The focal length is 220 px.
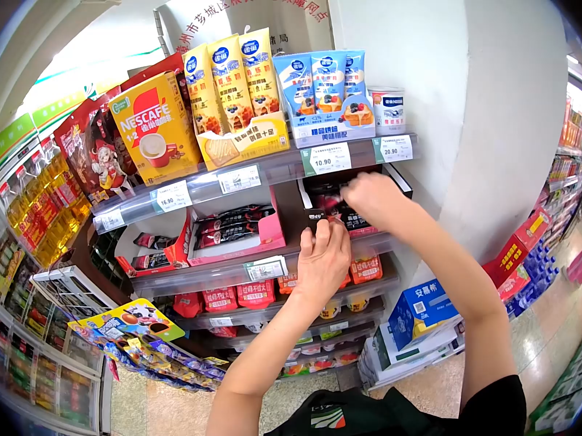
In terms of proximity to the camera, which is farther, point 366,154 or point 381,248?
point 381,248

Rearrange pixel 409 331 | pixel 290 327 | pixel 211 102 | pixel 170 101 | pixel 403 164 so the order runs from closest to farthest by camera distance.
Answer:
pixel 170 101 < pixel 211 102 < pixel 290 327 < pixel 403 164 < pixel 409 331

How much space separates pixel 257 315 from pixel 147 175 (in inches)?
17.89

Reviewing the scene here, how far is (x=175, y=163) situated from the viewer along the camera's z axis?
0.956ft

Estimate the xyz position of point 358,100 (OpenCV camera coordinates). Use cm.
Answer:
(9.5, -16.7, 27.6)

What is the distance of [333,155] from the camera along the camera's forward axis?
0.310 metres

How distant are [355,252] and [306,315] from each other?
0.821ft

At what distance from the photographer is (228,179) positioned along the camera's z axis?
0.312m

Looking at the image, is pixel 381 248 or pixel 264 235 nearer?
pixel 264 235

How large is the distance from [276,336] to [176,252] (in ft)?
0.743

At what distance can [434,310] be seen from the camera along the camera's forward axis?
0.475 m

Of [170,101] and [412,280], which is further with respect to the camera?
[412,280]

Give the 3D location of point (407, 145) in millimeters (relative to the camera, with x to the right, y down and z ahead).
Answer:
(185, -117, 310)

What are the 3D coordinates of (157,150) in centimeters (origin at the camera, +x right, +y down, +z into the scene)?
(-19.1, -9.8, 26.9)

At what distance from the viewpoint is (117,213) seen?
12.39 inches

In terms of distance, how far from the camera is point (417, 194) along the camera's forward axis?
415mm

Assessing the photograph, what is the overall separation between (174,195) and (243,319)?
42.0 cm

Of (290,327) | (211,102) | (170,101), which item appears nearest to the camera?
(170,101)

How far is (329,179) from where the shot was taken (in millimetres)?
439

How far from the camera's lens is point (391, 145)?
0.309 meters

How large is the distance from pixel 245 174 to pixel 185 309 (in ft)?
1.347

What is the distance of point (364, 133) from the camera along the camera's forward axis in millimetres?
307

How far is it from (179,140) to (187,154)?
0.025 meters
